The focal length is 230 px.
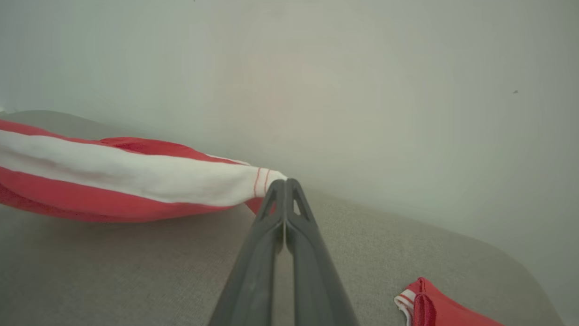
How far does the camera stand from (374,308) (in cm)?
22.5

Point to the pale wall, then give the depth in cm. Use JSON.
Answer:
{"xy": [321, 64], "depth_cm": 43.7}

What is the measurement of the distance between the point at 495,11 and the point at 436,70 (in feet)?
0.35

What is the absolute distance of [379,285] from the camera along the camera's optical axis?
0.816 ft

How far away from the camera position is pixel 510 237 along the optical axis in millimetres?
461

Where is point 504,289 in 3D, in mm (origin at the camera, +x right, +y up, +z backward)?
(294, -171, -279)

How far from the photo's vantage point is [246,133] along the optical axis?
54.6 centimetres

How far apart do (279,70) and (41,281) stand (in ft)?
1.49

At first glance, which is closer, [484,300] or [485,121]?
[484,300]

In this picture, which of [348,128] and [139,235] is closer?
[139,235]

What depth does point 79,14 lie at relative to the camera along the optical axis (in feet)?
1.77

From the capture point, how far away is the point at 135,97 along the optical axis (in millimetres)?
594

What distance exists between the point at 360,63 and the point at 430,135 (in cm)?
18.9

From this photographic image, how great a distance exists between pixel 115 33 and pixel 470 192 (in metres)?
0.86

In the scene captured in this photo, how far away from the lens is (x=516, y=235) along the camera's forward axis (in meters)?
0.46

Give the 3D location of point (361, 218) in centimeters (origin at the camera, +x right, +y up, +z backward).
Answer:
(11.4, -8.8, -35.5)

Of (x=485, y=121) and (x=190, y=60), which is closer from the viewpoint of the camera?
(x=485, y=121)

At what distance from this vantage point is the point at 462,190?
45.3 centimetres
